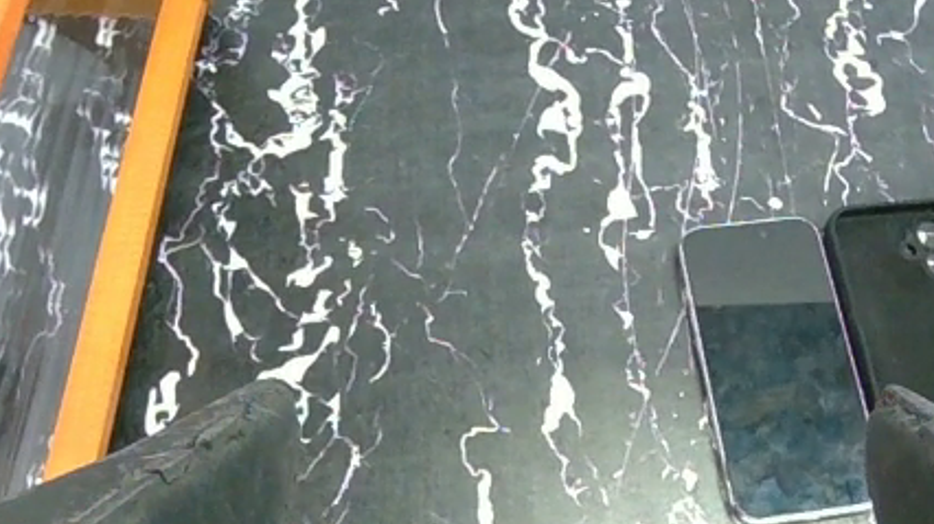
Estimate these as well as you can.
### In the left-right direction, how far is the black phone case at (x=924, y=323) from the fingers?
Right: 162 millimetres

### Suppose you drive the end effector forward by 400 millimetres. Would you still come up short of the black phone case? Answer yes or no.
No

